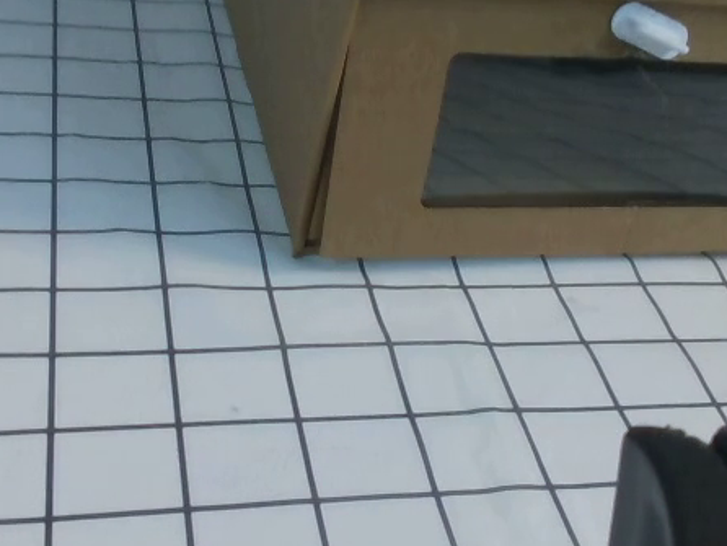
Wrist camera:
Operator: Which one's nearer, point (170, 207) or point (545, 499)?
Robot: Point (545, 499).
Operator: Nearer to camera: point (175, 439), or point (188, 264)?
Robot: Point (175, 439).
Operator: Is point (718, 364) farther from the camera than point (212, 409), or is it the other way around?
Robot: Point (718, 364).
